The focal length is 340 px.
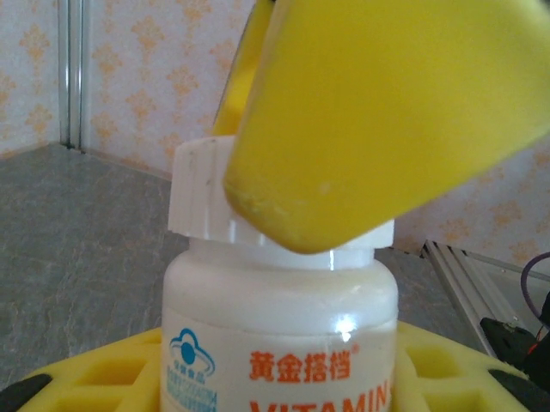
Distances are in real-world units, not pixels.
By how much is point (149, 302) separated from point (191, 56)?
433 mm

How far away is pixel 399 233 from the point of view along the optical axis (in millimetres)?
666

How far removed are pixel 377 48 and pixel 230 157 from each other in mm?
24

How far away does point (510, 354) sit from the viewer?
410 mm

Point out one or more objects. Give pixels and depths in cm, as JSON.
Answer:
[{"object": "white bottle", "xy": [279, 318], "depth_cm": 5.1}]

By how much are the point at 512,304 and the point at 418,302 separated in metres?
0.186

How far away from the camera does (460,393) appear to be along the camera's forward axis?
5.6 centimetres

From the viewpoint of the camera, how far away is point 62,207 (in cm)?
44.4

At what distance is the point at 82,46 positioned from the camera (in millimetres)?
593

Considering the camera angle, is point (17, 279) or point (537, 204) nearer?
point (17, 279)

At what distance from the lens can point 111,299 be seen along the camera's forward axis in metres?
0.332

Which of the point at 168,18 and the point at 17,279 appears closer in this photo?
the point at 17,279

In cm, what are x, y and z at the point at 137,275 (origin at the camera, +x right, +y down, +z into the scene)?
(-14.7, 7.5, 37.0)

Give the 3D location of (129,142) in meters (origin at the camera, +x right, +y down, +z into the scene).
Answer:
(-0.281, -0.127, 0.669)

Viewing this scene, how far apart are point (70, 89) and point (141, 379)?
69.9cm

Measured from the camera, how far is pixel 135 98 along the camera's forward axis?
2.063 feet

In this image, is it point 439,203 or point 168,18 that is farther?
point 439,203

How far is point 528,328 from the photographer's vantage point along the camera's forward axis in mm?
481
